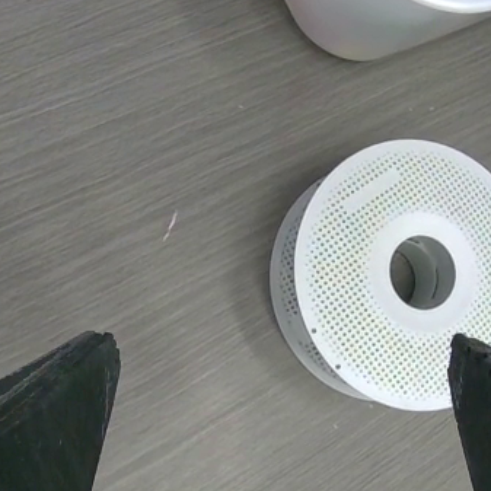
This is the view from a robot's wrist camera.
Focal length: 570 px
The white tub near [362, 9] sits on which side of the fingers, left or right? Answer: right
left or right of the gripper, the white perforated spool? Answer: right
Along the gripper's forward direction, how far do the fingertips have left to the white perforated spool? Measure in cm. Answer: 13.6
Forward gap along the tool axis between gripper tips and the white tub? Measure in cm. Answer: 30.6
